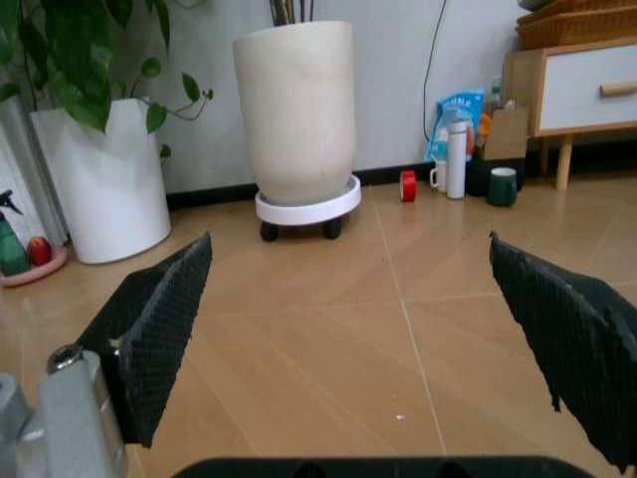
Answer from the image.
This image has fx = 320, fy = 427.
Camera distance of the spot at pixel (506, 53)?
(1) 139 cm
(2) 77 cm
1
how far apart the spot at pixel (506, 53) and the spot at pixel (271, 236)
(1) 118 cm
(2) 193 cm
1
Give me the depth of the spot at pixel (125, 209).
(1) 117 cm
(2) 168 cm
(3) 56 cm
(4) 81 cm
1
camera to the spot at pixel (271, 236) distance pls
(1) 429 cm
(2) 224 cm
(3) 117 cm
3
